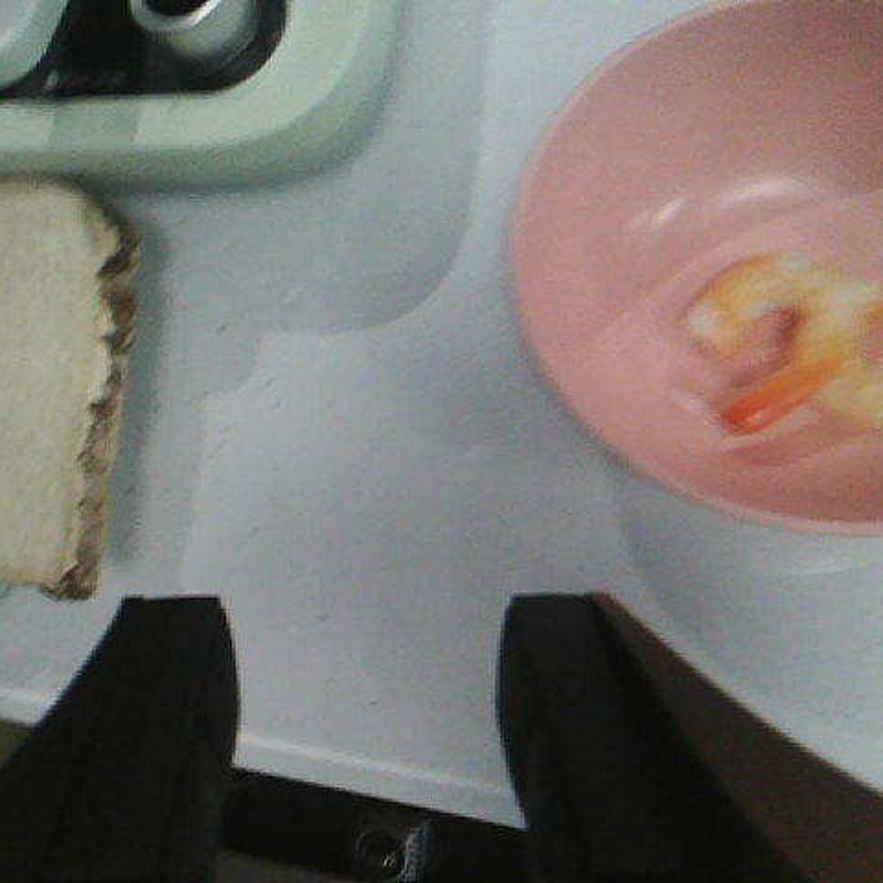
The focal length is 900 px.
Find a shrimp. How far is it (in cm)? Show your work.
Location: (839, 308)
Endpoints: (808, 259), (813, 400)
Size in the image = √((813 − 808)² + (400 − 259)²) = 141 px
True size ≈ 3.9 cm
Distance from the camera = focal length × true size ÷ size in the image = 900 × 3.9 ÷ 141 = 24.9 cm
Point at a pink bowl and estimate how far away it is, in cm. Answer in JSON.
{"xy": [753, 127], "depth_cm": 24.8}
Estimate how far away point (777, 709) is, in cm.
23.6
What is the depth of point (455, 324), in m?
0.291
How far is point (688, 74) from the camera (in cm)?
23.7
